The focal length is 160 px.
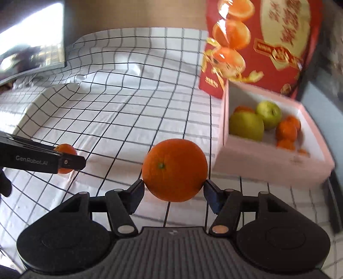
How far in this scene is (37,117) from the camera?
0.938ft

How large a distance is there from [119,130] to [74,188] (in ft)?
0.432

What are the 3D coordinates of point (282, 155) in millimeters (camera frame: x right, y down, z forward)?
(139, 14, 169)

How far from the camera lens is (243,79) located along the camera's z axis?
12.16 inches

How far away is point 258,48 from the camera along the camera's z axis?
252 millimetres

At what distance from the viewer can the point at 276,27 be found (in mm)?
206

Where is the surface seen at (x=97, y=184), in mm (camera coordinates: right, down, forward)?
(-103, 55, 198)

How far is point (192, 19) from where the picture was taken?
32.9cm

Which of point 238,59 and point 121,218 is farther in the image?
point 238,59

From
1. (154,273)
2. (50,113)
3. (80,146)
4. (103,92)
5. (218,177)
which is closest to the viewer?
(154,273)

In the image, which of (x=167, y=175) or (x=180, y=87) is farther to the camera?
(x=180, y=87)

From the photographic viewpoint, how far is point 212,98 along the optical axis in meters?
0.382

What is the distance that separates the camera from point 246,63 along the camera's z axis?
284mm

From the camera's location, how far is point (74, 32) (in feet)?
1.213

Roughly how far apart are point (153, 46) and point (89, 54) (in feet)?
0.655

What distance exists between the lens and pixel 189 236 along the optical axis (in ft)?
0.173

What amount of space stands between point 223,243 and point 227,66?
13.94 inches

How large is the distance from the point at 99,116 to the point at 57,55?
0.830 feet

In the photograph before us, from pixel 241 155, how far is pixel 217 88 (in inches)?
9.24

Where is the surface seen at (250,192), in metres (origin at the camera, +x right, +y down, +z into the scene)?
(0.109, 0.067, 0.198)

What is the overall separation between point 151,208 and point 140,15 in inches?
18.78

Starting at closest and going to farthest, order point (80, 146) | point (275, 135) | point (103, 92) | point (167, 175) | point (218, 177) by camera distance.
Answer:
point (167, 175), point (218, 177), point (80, 146), point (275, 135), point (103, 92)

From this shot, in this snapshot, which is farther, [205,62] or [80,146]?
[205,62]
